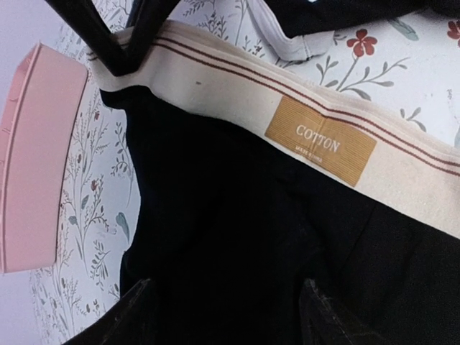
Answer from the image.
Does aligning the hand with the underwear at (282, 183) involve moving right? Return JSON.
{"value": true}
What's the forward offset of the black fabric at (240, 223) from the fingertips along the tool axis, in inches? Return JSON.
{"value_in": 1.5}
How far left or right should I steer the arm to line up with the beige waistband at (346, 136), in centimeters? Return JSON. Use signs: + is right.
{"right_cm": 5.4}
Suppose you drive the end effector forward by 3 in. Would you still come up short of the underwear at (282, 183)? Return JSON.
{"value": false}
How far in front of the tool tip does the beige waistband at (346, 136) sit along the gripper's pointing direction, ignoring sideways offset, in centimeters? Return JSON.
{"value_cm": 3.8}
